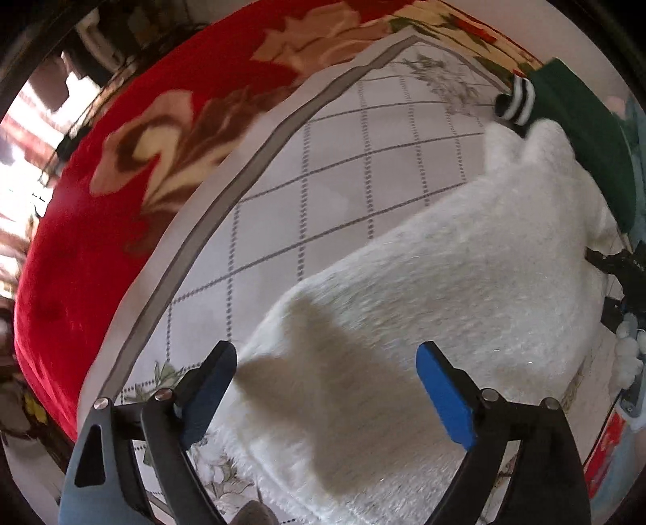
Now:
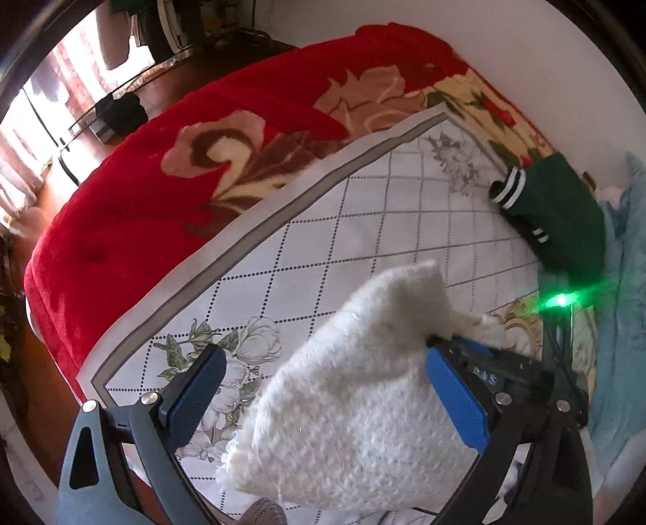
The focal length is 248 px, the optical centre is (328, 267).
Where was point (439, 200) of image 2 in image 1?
[439, 124]
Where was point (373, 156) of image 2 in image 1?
[337, 90]
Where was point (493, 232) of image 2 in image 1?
[515, 153]
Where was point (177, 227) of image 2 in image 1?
[117, 251]
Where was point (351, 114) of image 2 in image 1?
[299, 55]
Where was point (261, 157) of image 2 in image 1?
[193, 134]
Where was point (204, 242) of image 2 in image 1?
[146, 260]
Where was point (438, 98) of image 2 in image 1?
[402, 23]
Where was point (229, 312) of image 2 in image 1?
[190, 344]
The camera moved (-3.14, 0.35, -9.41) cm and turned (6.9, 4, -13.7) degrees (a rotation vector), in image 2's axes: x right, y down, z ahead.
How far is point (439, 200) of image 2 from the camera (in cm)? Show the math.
In image 1: (439, 124)
Lens distortion: too large to triangulate
Depth by eye ≈ 35.4 cm
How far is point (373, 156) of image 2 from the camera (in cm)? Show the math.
In image 1: (337, 90)
Lens distortion: too large to triangulate
Depth by eye ≈ 34.8 cm
